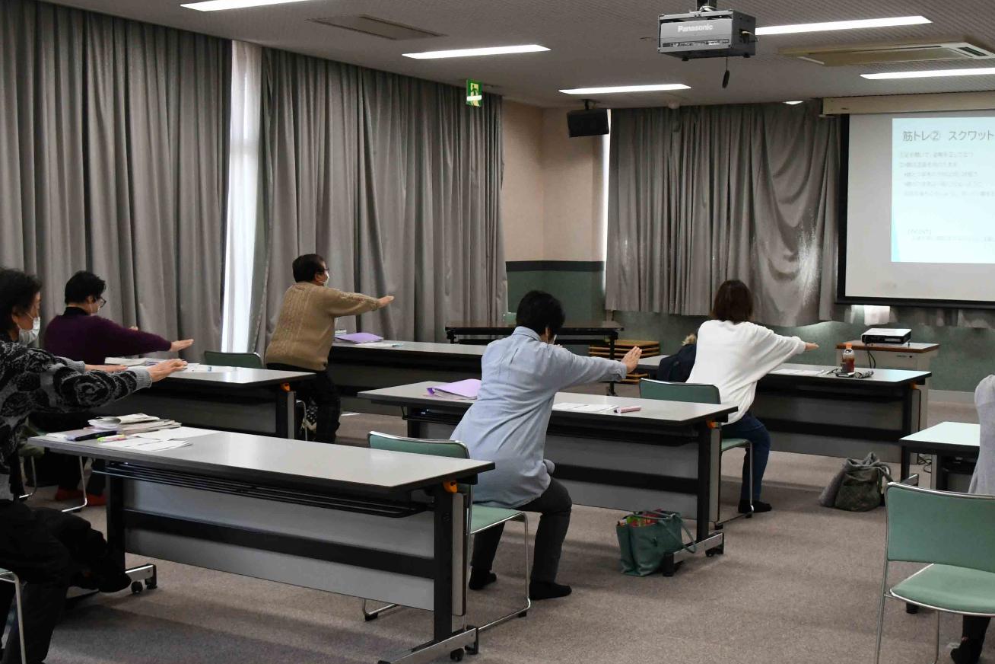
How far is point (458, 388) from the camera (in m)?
5.859
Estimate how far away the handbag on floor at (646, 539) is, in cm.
518.4
